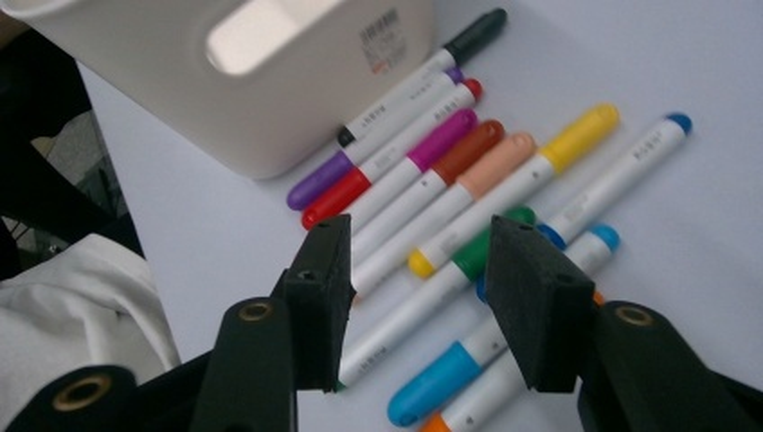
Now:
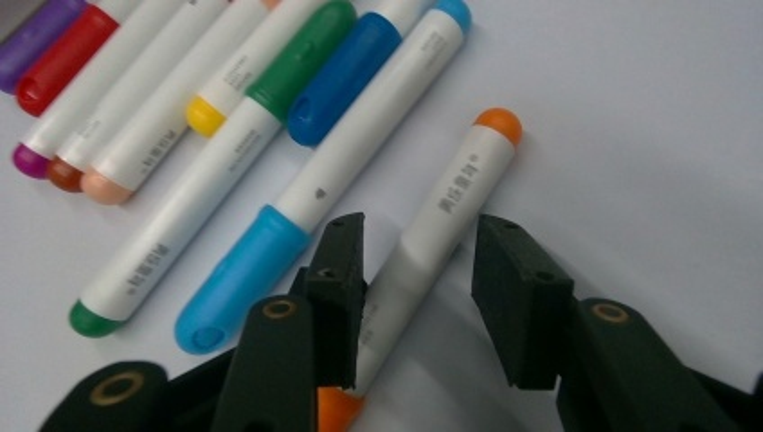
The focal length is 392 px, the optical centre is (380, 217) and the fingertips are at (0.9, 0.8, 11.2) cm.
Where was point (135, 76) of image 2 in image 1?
[379, 225]
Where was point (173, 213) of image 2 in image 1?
[394, 327]
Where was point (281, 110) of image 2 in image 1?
[474, 276]
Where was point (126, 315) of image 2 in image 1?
[351, 383]
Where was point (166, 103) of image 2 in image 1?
[397, 249]
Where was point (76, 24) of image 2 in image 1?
[345, 178]
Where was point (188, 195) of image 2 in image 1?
[405, 318]
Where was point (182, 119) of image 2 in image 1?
[404, 260]
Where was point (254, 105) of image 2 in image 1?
[455, 267]
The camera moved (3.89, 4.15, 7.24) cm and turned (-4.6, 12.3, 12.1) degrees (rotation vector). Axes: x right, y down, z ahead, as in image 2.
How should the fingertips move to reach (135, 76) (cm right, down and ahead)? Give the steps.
Match in image 1: (379, 225)
Lens distortion: small
With the camera's turn undone = (379, 225) rotated by (4.6, -12.3, -12.1) degrees = (292, 203)
Disparity in x = 292 − 135 = 157 px
Pixels from centre = 292 − 380 = -88 px
Depth = (focal length × move right − pixels from centre × move ahead) ÷ disparity = (392 × 3.89 − (-88) × 7.24) ÷ 157 = (1524.88 − (-637.12)) ÷ 157 = 2162 ÷ 157 = 13.8 cm
Right of the camera = (x − centre x) × depth ÷ focal length = (135 − 380) × 13.8 ÷ 392 = -8.6 cm
Down from the camera = (y − centre y) × depth ÷ focal length = (76 − 217) × 13.8 ÷ 392 = -5.0 cm
From the fingertips = (right, down, depth) − fingertips = (-8.6, -5.0, 13.8) − (0.9, 0.8, 11.2) = (-9.5, -5.8, 2.6) cm
Is that point where the fingertips would close? no
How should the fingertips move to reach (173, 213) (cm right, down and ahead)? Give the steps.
Match in image 1: (394, 327)
Lens distortion: small
With the camera's turn undone = (394, 327) rotated by (4.6, -12.3, -12.1) degrees = (330, 298)
Disparity in x = 330 − 173 = 157 px
Pixels from centre = 330 − 380 = -50 px
Depth = (focal length × move right − pixels from centre × move ahead) ÷ disparity = (392 × 3.89 − (-50) × 7.24) ÷ 157 = (1524.88 − (-362)) ÷ 157 = 1886.88 ÷ 157 = 12.0 cm
Right of the camera = (x − centre x) × depth ÷ focal length = (173 − 380) × 12.0 ÷ 392 = -6.3 cm
Down from the camera = (y − centre y) × depth ÷ focal length = (213 − 217) × 12.0 ÷ 392 = -0.1 cm
From the fingertips = (right, down, depth) − fingertips = (-6.3, -0.1, 12.0) − (0.9, 0.8, 11.2) = (-7.2, -0.9, 0.8) cm
Is that point where the fingertips would close? no
